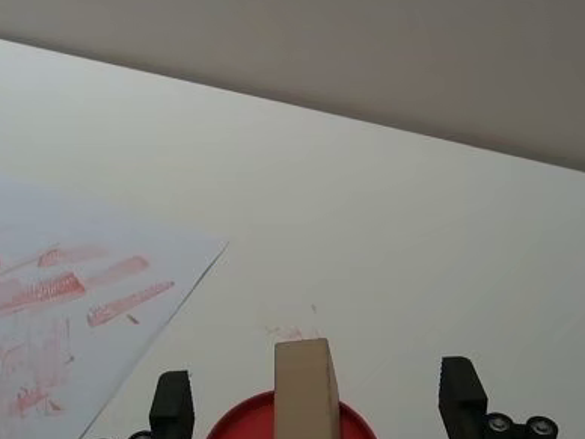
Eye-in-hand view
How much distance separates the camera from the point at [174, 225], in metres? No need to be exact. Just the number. 0.31
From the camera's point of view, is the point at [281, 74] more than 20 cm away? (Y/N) Y.
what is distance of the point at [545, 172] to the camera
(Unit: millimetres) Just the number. 345
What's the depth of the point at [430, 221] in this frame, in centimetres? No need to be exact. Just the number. 31
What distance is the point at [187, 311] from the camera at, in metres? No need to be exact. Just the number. 0.27
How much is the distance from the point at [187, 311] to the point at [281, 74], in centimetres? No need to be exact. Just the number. 21
